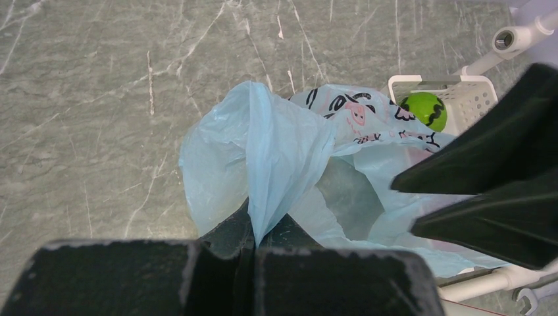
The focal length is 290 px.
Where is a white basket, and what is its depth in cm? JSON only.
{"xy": [466, 92], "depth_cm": 51.0}
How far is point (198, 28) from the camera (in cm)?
46.4
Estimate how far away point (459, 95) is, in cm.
52.5
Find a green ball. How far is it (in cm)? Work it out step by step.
Location: (421, 103)
Edges: (409, 94), (446, 121)
Size in pixels = √((446 - 409)² + (121 - 94)²) = 46 px
Physical size ≈ 7.4 cm
Distance from the camera = focal length · physical size / size in pixels = 290 · 7.4 / 46 = 46.7 cm
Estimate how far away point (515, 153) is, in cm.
19.5
